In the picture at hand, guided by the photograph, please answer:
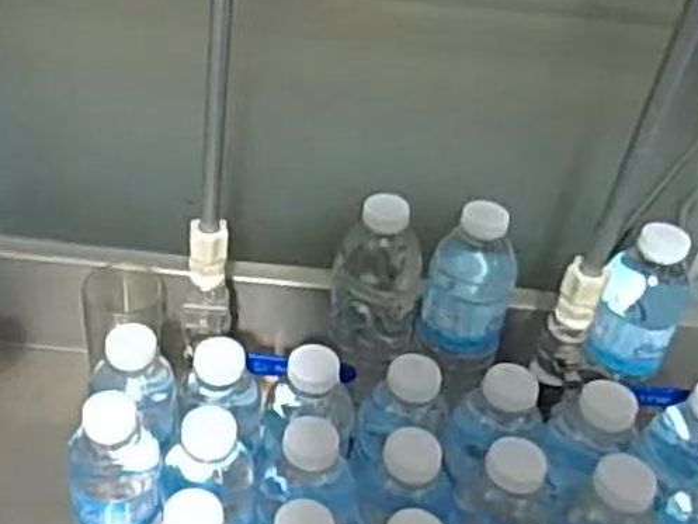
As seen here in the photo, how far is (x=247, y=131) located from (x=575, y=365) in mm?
313

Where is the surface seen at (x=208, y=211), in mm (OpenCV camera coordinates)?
(-94, -33, 585)

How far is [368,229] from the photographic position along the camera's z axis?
0.638 m

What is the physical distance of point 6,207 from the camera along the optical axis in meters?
0.819

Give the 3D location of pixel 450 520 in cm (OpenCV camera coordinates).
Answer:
(5.8, 15.7, 57.1)

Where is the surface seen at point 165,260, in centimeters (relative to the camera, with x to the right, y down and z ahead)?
(-15.1, -0.1, 71.7)

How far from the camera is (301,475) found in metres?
0.518

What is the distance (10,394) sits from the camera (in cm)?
71.7

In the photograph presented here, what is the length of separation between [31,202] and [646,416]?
1.821ft

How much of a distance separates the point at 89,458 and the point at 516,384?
0.857 feet

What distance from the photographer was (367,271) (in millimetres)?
640

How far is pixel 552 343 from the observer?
647 mm

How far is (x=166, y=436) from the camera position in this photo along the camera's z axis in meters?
0.558

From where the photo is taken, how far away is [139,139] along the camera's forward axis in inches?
33.38

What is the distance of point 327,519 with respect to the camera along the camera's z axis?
1.569ft
